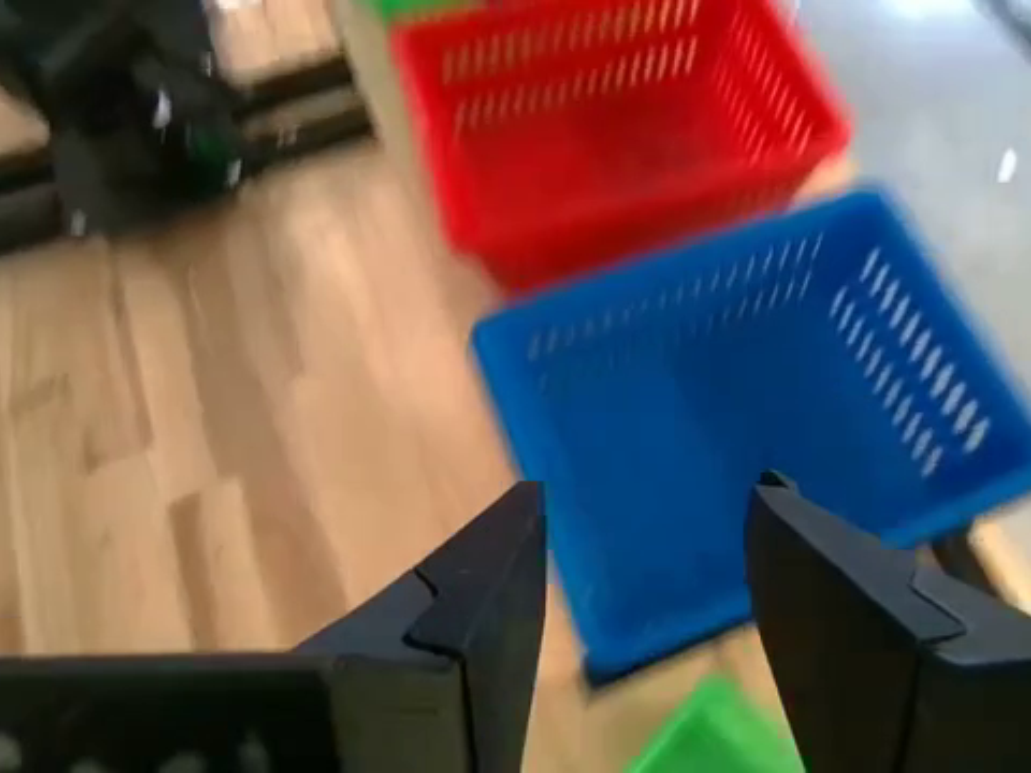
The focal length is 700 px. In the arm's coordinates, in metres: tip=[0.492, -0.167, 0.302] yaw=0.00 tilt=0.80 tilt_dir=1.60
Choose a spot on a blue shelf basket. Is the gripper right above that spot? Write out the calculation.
Blue shelf basket: pixel (765, 409)
Going straight down, the gripper lands at: (623, 657)
Gap right in the picture ≈ 0.055 m
Gap up in the picture ≈ 0.081 m
Picture right, in the arm's axes = (cos(yaw), sin(yaw)) = (cos(0.00), sin(0.00)) = (1.000, 0.000)
Picture up, in the arm's axes = (-sin(yaw), cos(yaw)) = (0.000, 1.000)
Move = gap right * picture right + gap up * picture up = 0.055 * (1.000, 0.000) + 0.081 * (0.000, 1.000) = (0.055, 0.081) m
Goal = tip + move = (0.492, -0.167) + (0.055, 0.081) = (0.547, -0.086) m
Length of the move = sqrt(0.055^2 + 0.081^2) = 0.098 m
Lined up (within 0.02 m)? 0.098 >= 0.02, so no
